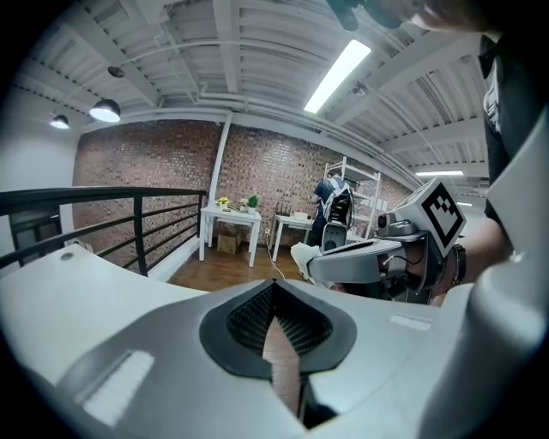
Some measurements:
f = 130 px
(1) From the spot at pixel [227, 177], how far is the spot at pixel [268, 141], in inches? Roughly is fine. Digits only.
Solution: 43
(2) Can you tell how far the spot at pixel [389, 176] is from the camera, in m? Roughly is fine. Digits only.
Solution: 3.02
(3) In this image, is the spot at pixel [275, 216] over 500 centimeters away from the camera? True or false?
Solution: False
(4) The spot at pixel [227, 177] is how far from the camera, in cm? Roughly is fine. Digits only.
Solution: 242
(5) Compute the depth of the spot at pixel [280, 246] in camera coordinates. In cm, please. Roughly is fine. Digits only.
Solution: 283
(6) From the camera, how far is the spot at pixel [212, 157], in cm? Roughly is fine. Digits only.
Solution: 230
